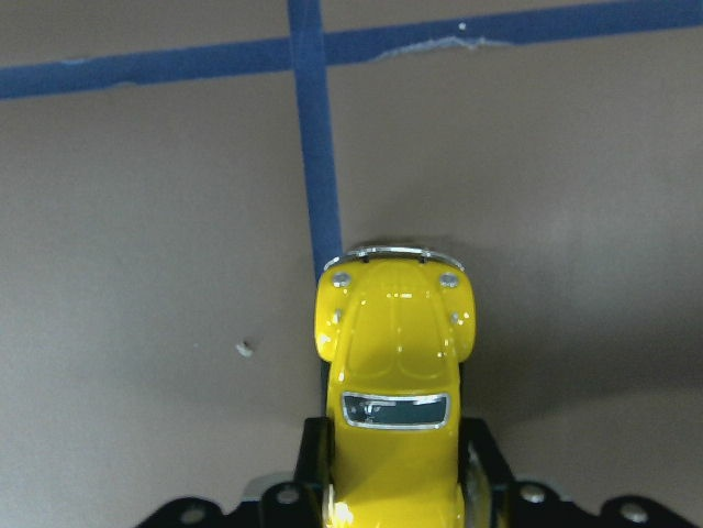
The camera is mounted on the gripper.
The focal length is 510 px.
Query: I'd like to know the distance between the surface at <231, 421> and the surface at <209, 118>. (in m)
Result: 0.104 m
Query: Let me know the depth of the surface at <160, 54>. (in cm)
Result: 16.1 cm
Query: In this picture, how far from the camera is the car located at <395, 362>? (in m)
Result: 0.138 m
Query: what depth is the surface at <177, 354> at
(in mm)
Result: 176 mm
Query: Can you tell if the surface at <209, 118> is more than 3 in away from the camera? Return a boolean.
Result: True
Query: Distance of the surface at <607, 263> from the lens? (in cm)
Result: 16.5 cm
